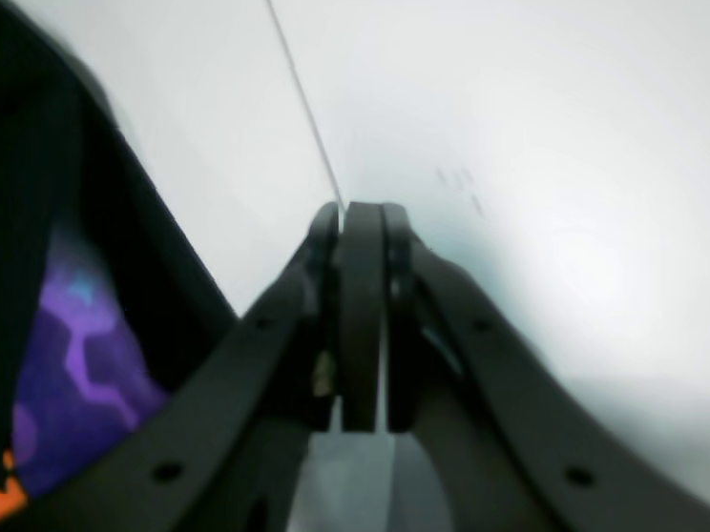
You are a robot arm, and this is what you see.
1. closer one? the spot at pixel (359, 66) / the spot at pixel (417, 255)
the spot at pixel (417, 255)
2. closer one? the spot at pixel (572, 446) / the spot at pixel (368, 236)
the spot at pixel (572, 446)
3. What's the camera's distance to the spot at pixel (428, 62)? Roughly is fine. Spell it out.
fifteen centimetres
4. The spot at pixel (572, 446) to the spot at pixel (359, 66), how far? Roughly is fine. Spell it out.
thirteen centimetres
5. The spot at pixel (541, 303) is how far from the camera? Roughly is fine. Spell it out.
fourteen centimetres
6. So how far is the spot at pixel (282, 100) from the spot at pixel (368, 236)? Roughly is fine. Spell it out.
eight centimetres
7. From where this photo was taken, how far away is the spot at pixel (282, 100)? Roughly is fine. Spell it out.
sixteen centimetres
8. Length of the straight line joining the spot at pixel (541, 303) and the spot at pixel (428, 62)? Roughly is fine. Spell it out.
seven centimetres
